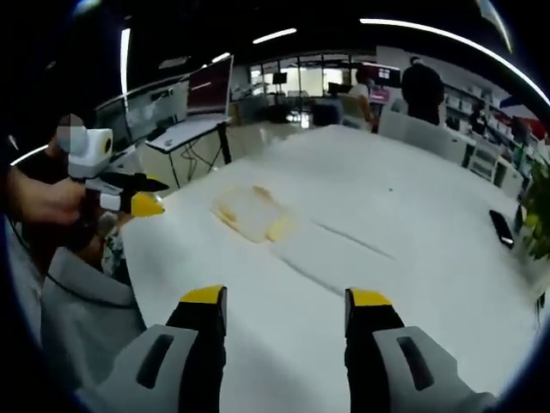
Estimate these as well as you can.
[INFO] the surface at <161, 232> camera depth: 349 mm
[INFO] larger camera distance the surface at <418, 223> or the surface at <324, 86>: The surface at <324, 86>
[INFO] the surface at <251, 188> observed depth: 467 mm
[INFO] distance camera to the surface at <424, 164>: 565 mm
